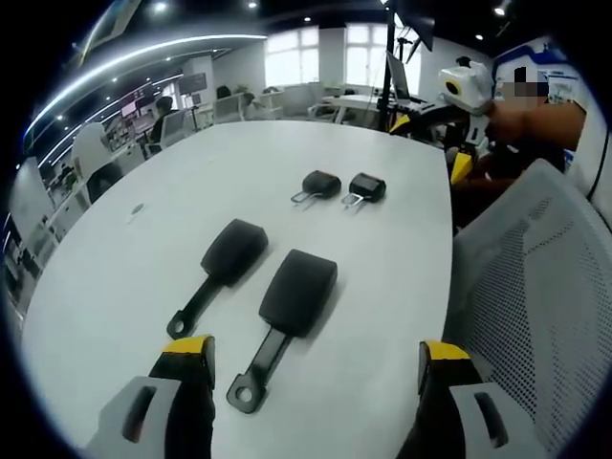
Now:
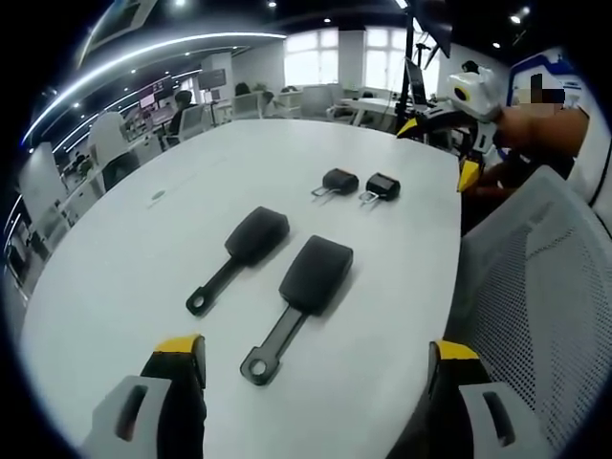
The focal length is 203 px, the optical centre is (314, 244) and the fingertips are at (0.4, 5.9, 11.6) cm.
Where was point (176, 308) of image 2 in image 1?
[158, 333]
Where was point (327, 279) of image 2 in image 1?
[310, 299]
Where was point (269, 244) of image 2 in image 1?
[247, 260]
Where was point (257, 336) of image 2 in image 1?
[242, 361]
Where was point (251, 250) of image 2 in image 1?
[229, 267]
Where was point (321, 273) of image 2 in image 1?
[303, 292]
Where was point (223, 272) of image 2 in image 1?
[201, 293]
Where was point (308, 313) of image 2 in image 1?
[292, 335]
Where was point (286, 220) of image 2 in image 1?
[263, 233]
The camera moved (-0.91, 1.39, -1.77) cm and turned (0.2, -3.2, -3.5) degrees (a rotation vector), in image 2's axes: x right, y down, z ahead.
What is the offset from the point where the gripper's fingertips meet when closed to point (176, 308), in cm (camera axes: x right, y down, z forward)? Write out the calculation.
In image 1: (158, 333)
Lens distortion: too large to triangulate
Depth by eye ~ 18.3 cm
Right of the camera ~ -15.7 cm
Down from the camera ~ 7.3 cm
Offset = (right, down, depth) - fingertips = (-15.7, 7.3, 18.3) - (0.4, 5.9, 11.6) = (-16.1, 1.4, 6.7) cm
Would closing now pinch that exact spot? no
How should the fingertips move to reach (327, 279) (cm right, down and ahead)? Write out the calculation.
In image 1: (310, 299)
Lens distortion: small
With the camera's turn undone = (310, 299) rotated by (-0.2, 3.2, 3.5) degrees = (318, 300)
Shift in y = 300 - 279 = 21 px
Pixels from centre = 300 - 244 = 56 px
Depth = (focal length * move down - pixels from centre * move ahead) / shift = (203 * 1.39 - 56 * (-1.77)) / 21 = (282.17 - (-99.12)) / 21 = 381.29 / 21 = 18.2 cm
Right of the camera = (x - centre x) * depth / focal length = (327 - 314) * 18.2 / 203 = 1.2 cm
Down from the camera = (y - centre y) * depth / focal length = (279 - 244) * 18.2 / 203 = 3.1 cm
Offset = (right, down, depth) - fingertips = (1.2, 3.1, 18.2) - (0.4, 5.9, 11.6) = (0.8, -2.8, 6.6) cm
Would closing now pinch that exact spot? no
